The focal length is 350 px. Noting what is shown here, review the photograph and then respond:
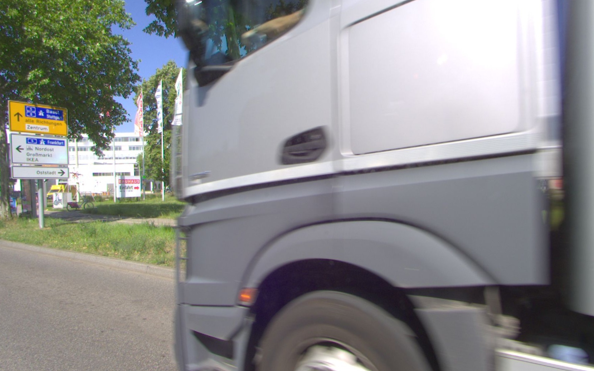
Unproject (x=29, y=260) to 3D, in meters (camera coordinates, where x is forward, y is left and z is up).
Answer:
(8.50, 6.41, -1.73)

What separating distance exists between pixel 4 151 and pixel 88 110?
170 inches

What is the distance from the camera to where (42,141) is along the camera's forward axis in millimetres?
14582

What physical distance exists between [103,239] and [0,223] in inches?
348

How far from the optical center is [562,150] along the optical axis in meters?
1.23

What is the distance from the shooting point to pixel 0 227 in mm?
14565

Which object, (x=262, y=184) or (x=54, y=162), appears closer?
(x=262, y=184)

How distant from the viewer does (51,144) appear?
1484 centimetres

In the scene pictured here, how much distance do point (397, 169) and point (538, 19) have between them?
2.33 feet

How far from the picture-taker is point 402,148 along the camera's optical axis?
5.27ft

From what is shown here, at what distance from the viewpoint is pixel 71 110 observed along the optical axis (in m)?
17.0

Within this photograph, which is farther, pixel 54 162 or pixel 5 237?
pixel 54 162

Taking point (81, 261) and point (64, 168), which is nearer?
point (81, 261)

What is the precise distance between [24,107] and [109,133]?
4.86m

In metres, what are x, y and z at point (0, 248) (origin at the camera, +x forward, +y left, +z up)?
(10.48, 8.73, -1.79)

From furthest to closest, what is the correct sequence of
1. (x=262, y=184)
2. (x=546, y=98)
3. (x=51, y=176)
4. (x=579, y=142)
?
(x=51, y=176) > (x=262, y=184) > (x=579, y=142) > (x=546, y=98)

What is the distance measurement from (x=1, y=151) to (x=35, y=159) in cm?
415

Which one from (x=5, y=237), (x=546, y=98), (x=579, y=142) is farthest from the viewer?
(x=5, y=237)

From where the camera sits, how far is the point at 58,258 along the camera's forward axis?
28.1ft

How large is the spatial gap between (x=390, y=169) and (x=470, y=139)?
13.6 inches

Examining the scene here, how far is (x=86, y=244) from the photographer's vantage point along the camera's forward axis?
944cm

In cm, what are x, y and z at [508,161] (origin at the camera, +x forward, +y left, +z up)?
(131, -80, 9)

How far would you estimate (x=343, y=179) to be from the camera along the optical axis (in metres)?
1.68
